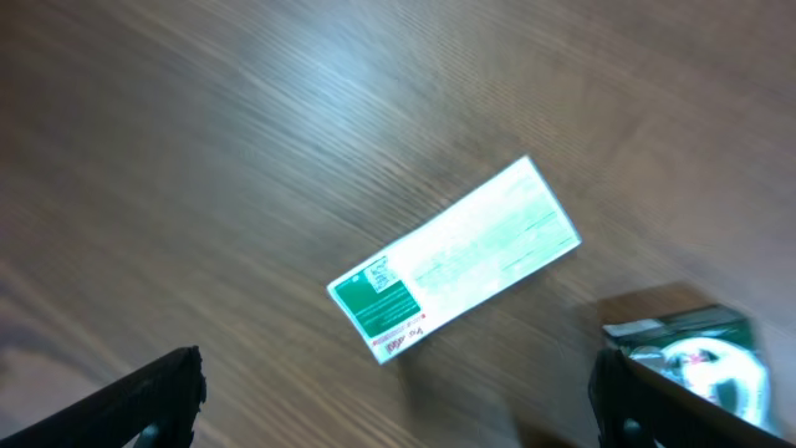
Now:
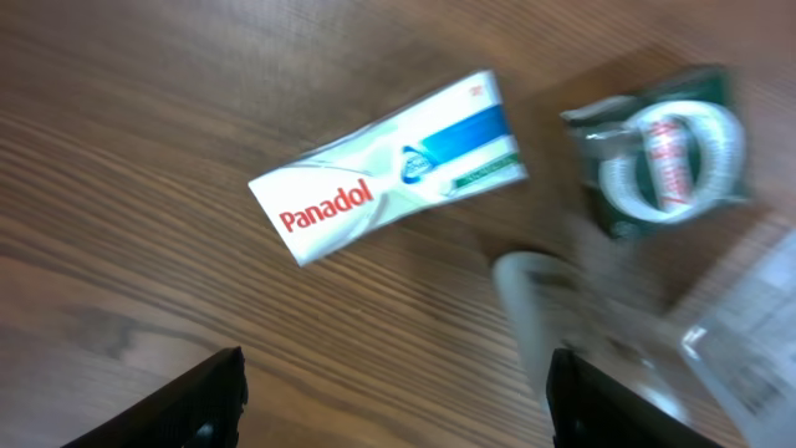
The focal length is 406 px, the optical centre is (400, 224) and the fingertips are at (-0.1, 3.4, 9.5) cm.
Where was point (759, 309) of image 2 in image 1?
out of view
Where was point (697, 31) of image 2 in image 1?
[717, 277]
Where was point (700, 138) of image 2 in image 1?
[732, 377]
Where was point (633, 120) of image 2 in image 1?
[670, 348]
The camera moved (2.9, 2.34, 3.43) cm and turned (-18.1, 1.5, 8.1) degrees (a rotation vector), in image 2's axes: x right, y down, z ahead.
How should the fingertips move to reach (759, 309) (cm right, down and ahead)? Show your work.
Match in image 1: out of view, so can't triangulate
Estimated depth: about 22.0 cm
Right of the camera: about 19.8 cm
Down from the camera: about 4.6 cm
From the fingertips = (right, down, depth) - fingertips = (19.8, 4.6, 22.0) - (-0.1, 3.4, 9.5) = (19.9, 1.2, 12.5) cm
Between the fingers? no
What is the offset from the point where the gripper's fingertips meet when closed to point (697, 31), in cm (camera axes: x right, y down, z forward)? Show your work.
Match in image 1: (717, 277)
Lens distortion: small
With the camera's turn undone = (717, 277) rotated by (18.1, -1.5, -8.1) degrees = (703, 103)
Disparity in y = 103 - 31 = 72 px
Pixels from centre = 103 - 224 = -121 px
Depth = (focal length * move down - pixels from centre * move ahead) / disparity = (406 * 2.34 - (-121) * 3.43) / 72 = (950.04 - (-415.03)) / 72 = 1365.07 / 72 = 19.0 cm
Right of the camera: about 14.1 cm
Down from the camera: about -9.1 cm
From the fingertips = (right, down, depth) - fingertips = (14.1, -9.1, 19.0) - (-0.1, 3.4, 9.5) = (14.2, -12.5, 9.5) cm
Between the fingers? no
